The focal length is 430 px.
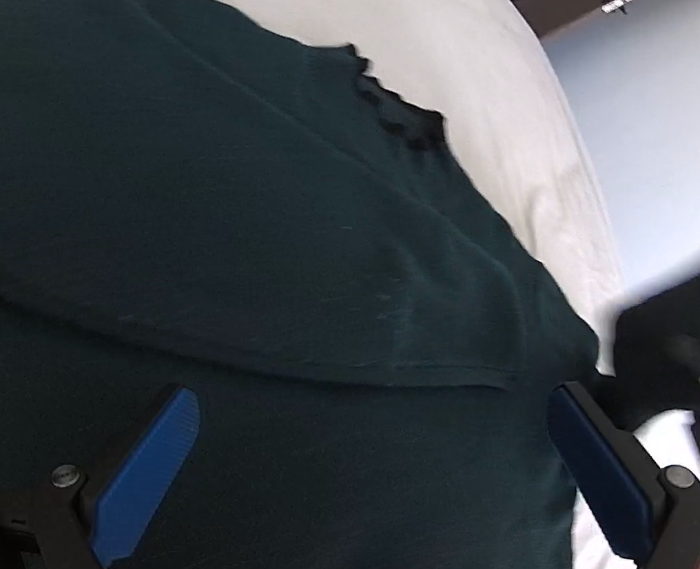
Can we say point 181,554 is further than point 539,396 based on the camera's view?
No

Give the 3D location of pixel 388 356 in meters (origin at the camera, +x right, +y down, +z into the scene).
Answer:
(0.017, 0.033, 0.193)

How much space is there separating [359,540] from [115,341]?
12.3cm

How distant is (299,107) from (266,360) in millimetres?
134

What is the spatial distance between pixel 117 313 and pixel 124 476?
63 mm

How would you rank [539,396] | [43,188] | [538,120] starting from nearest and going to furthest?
1. [43,188]
2. [539,396]
3. [538,120]

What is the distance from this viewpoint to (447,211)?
292 mm

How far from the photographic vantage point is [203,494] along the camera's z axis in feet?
0.400

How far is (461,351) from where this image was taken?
234 mm

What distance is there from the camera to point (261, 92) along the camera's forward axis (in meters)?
0.193

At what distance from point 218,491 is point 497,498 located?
0.586 feet

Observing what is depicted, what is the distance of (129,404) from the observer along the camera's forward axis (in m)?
0.115

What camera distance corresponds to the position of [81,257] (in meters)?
0.112

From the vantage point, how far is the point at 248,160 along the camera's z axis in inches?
6.54

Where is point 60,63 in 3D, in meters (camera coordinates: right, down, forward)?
(-0.108, -0.079, 0.114)

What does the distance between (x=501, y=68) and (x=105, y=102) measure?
64.8 centimetres

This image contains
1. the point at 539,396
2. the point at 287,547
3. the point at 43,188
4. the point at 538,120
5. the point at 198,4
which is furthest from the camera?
the point at 538,120

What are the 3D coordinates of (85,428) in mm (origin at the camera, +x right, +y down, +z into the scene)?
(-78, 43, 103)

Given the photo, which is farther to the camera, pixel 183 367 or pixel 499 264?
pixel 499 264

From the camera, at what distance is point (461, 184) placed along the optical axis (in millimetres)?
320

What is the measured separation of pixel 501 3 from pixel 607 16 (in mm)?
1376

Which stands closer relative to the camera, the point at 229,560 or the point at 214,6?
the point at 229,560

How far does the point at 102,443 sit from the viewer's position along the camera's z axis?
0.105 meters
